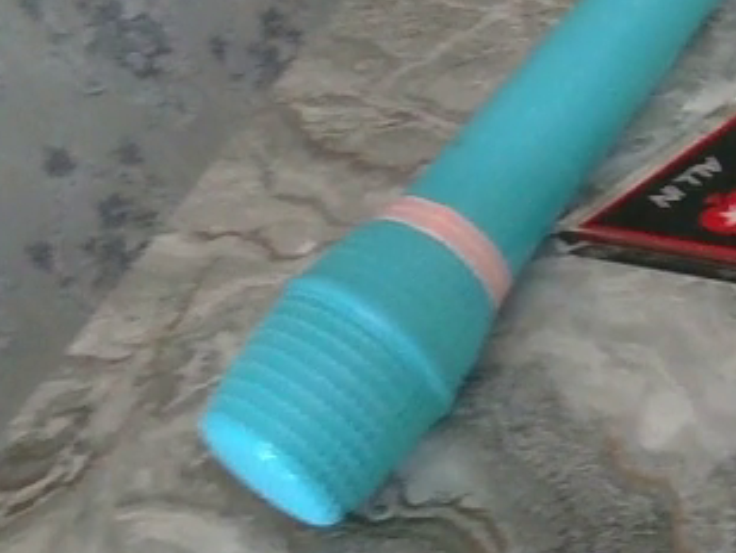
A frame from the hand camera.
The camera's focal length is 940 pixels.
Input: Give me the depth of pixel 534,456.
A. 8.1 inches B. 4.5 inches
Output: A
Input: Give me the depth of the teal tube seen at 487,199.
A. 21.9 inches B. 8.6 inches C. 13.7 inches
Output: B
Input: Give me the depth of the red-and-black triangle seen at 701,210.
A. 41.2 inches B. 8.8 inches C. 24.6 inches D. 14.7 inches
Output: B
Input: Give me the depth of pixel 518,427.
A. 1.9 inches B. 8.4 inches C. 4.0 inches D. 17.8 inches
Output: B
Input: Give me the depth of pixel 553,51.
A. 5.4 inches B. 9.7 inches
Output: B
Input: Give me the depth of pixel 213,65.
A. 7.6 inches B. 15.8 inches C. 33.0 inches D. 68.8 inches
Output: B
